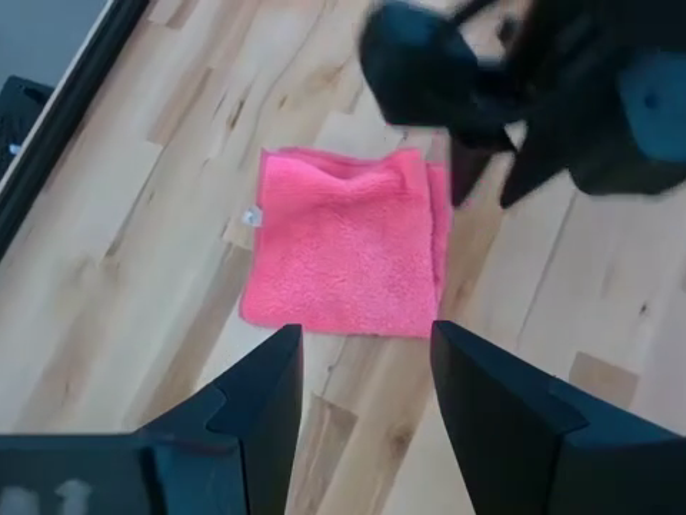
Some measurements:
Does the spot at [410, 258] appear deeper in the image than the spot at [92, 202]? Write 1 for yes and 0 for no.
0
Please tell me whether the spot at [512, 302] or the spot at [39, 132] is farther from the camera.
the spot at [39, 132]
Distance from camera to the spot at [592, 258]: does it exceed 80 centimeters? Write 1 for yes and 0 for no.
0
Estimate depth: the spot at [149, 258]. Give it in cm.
around 40.3 centimeters
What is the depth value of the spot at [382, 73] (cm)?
around 20.1 centimeters
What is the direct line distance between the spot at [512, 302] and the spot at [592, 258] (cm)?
around 7.2 centimeters
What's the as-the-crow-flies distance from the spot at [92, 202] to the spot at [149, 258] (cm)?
around 8.3 centimeters
